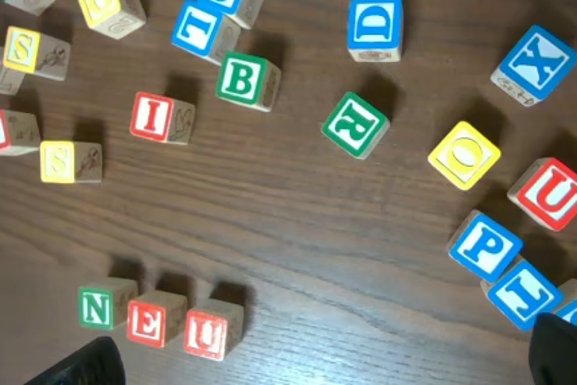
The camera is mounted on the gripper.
- If the arm slides the green cube @ (357, 125) to the right in the image, does that move it away from or toward the yellow block @ (464, 156)?
= toward
- In photo terms, if a rope tied to the yellow block @ (464, 156) is pulled rightwards, does the yellow block @ (464, 156) move toward the centre or away from the centre?
= away from the centre
- Viewing this photo the right way up, on which side of the green cube @ (357, 125) does the blue block @ (523, 294) appear: left or right?
= right
- Scanning this photo from top to bottom, which do you reach first, the blue block @ (523, 294) or the green cube @ (357, 125)?
= the green cube
